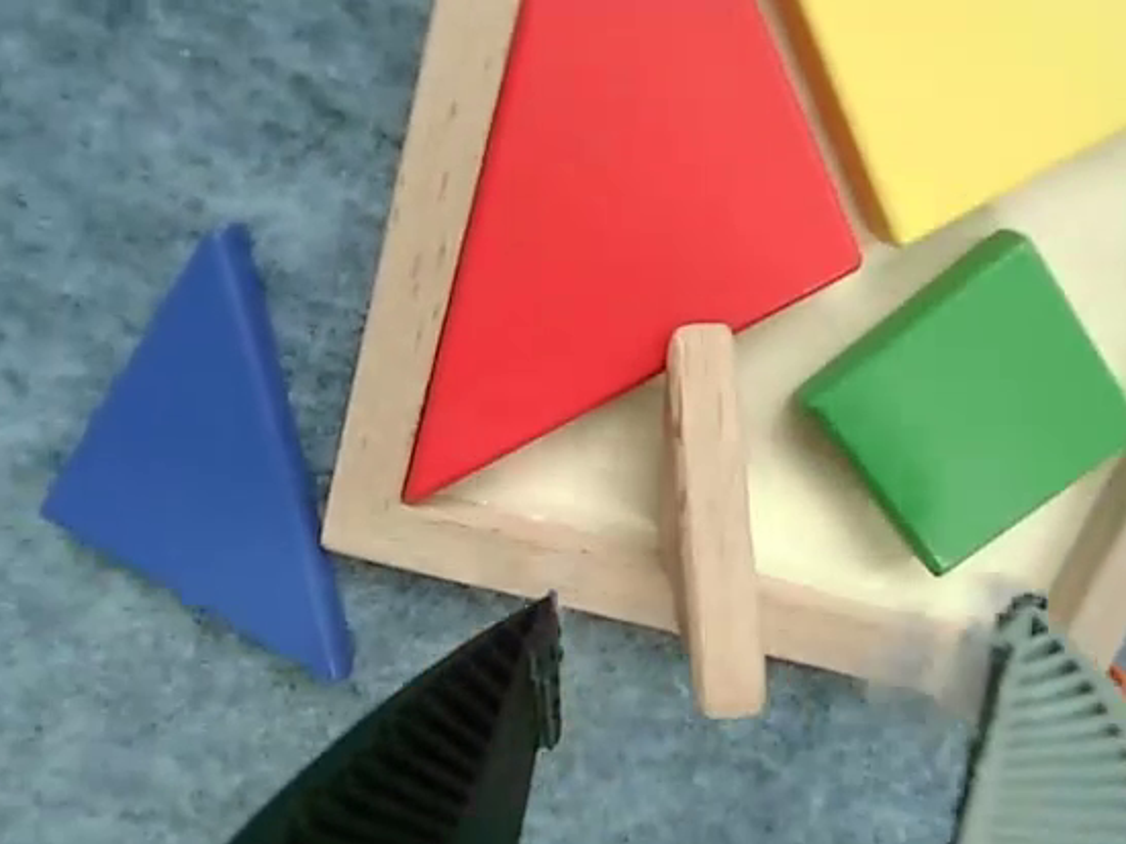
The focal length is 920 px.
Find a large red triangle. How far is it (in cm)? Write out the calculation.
Position in the image: (628, 227)
Edges: (499, 96), (647, 378)
Span in the image = sqrt((647 - 499)^2 + (378 - 96)^2) = 318 px
Real span ≈ 3.9 cm
Depth = focal length * real span / span in the image = 920 * 3.9 / 318 = 11.3 cm
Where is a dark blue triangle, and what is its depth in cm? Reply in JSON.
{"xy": [201, 460], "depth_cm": 12.2}
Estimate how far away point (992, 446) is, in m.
0.129
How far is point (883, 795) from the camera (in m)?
0.161
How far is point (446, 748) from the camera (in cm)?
10.0
